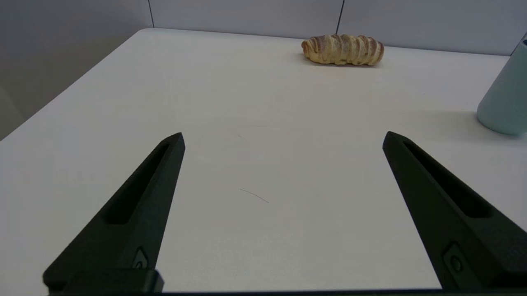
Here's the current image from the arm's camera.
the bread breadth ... 0.05 m
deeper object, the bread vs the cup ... the bread
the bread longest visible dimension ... 0.15 m
